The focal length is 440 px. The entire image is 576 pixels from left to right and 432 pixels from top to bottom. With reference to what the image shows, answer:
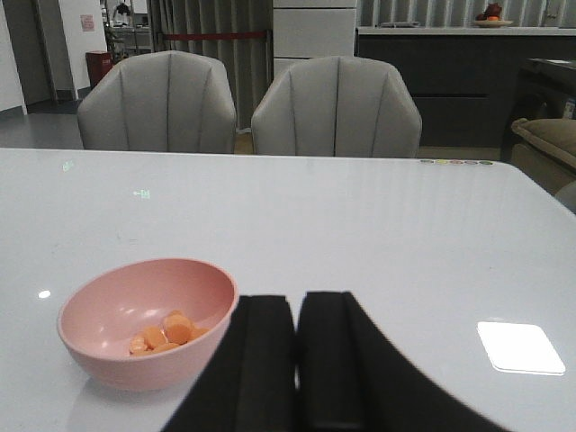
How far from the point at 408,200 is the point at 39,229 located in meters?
0.537

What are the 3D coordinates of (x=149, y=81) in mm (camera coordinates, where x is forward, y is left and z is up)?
(1401, 427, 391)

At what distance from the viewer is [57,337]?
1.305 feet

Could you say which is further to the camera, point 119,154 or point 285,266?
point 119,154

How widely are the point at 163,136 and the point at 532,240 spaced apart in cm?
114.6

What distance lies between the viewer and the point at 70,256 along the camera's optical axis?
0.531 metres

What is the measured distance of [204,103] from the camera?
4.428ft

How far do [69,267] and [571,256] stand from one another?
593 millimetres

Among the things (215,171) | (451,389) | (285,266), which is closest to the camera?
(451,389)

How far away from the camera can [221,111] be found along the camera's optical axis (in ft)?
4.253

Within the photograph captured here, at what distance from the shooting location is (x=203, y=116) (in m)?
1.354

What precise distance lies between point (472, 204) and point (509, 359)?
0.351 metres

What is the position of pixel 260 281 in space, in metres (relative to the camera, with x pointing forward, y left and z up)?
(0.484, 0.027, -0.082)

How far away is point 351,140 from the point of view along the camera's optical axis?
51.86 inches

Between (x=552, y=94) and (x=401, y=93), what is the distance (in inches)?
35.17

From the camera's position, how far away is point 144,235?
0.587 metres

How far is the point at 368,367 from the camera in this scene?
82mm

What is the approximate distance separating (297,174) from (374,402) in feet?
2.460

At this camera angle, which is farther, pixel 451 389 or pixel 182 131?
pixel 182 131

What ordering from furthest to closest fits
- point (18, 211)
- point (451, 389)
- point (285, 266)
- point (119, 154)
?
1. point (119, 154)
2. point (18, 211)
3. point (285, 266)
4. point (451, 389)

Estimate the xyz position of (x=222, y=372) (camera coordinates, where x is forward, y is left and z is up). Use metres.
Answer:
(0.083, 0.012, -0.031)

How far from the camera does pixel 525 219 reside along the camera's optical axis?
0.640 m

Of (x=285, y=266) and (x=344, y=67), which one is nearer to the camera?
(x=285, y=266)
